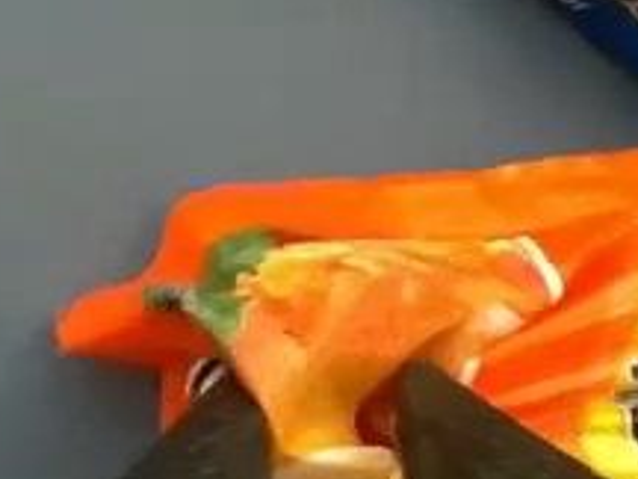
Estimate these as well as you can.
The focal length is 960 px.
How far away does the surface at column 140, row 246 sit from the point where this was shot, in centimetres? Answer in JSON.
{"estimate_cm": 12.1}
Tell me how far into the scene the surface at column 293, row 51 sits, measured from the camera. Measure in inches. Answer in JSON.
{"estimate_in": 5.2}
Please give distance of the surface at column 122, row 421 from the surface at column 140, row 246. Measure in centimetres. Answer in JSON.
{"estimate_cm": 2.2}
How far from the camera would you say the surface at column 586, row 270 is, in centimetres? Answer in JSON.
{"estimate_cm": 11.3}
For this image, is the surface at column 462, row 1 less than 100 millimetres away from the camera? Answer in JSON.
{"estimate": false}
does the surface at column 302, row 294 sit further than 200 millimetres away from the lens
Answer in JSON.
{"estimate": false}
